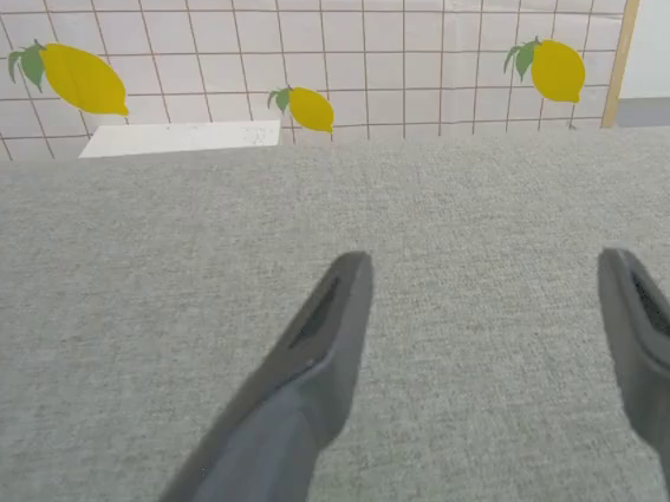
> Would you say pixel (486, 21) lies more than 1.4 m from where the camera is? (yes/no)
no
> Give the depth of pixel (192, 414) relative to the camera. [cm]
around 16.0 cm
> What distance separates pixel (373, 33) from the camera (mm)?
around 732 mm
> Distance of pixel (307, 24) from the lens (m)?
around 0.726 m
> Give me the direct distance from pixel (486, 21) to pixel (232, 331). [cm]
around 66.3 cm
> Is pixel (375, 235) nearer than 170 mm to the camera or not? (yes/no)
no
